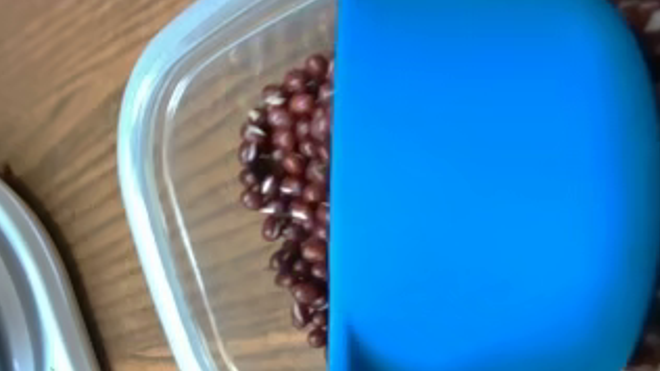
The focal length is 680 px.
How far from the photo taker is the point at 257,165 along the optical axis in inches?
7.58

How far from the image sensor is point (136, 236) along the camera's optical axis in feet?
0.578

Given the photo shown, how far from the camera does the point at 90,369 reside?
1.030 feet

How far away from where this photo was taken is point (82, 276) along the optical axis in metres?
0.321

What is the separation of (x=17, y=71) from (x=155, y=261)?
19.0 cm

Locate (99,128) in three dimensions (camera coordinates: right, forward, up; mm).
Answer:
(-98, 294, 24)

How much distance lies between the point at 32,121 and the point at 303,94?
0.192 metres

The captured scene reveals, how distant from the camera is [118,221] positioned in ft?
0.980

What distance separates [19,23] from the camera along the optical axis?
312 millimetres

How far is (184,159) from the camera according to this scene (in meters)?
0.267

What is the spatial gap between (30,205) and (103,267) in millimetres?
56

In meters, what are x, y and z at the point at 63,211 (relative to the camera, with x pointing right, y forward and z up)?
(-0.124, 0.320, -0.013)

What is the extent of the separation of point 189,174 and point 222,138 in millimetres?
24

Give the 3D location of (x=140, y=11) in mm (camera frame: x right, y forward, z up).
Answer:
(-71, 266, 66)

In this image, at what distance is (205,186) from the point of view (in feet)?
0.862

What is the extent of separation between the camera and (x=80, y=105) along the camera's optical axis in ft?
0.977
